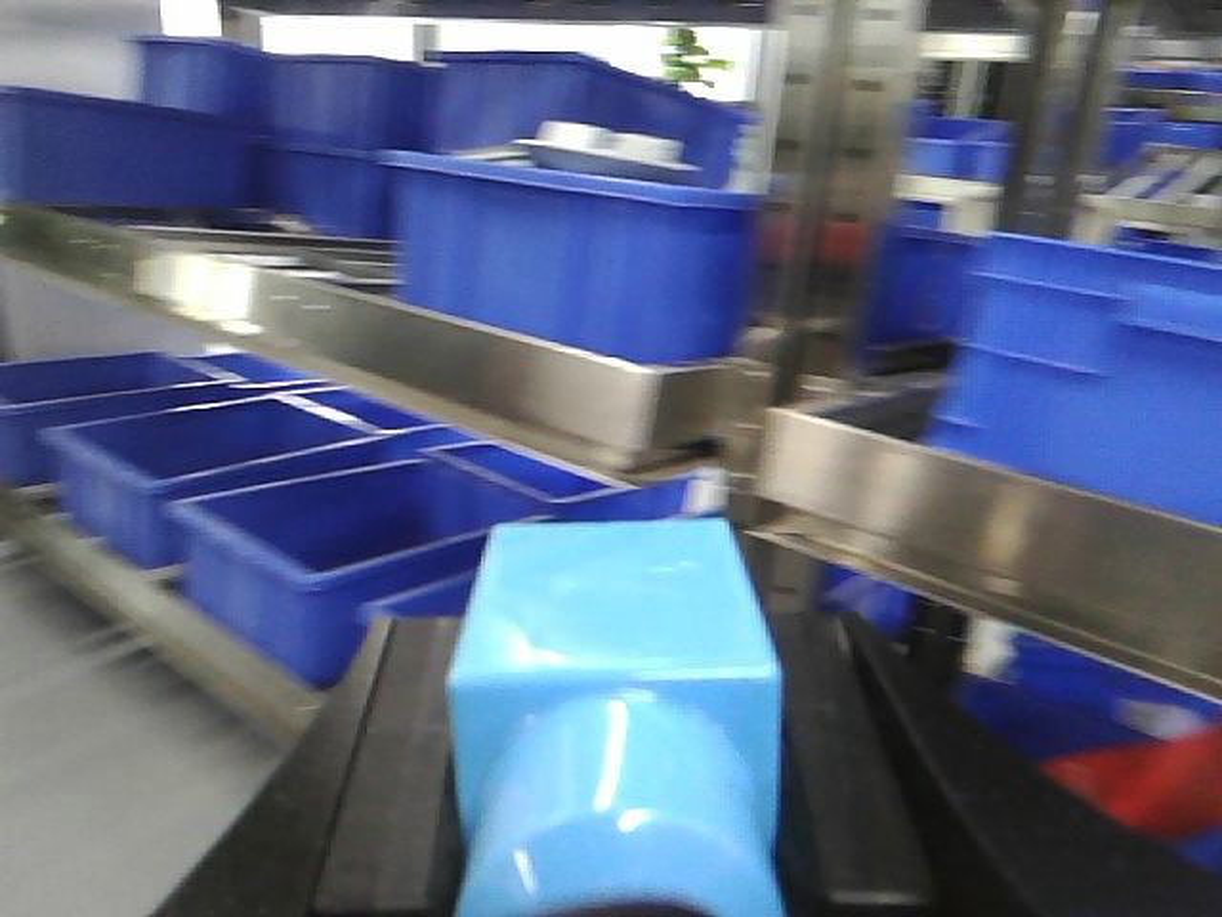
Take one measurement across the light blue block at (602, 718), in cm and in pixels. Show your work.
Actual size ≈ 3.1 cm
Edges: (453, 720), (780, 717)
Size in pixels = √((780 - 453)² + (720 - 717)²) = 327 px
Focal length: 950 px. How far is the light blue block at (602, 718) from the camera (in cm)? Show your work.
Depth = focal length · actual size / size in pixels = 950 · 3.1 / 327 = 9.0 cm
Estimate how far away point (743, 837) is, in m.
0.079
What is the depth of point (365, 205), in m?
1.595
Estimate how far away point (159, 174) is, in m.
1.565
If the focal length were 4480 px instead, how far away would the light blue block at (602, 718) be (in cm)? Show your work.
Depth = focal length · actual size / size in pixels = 4480 · 3.1 / 327 = 42.5 cm
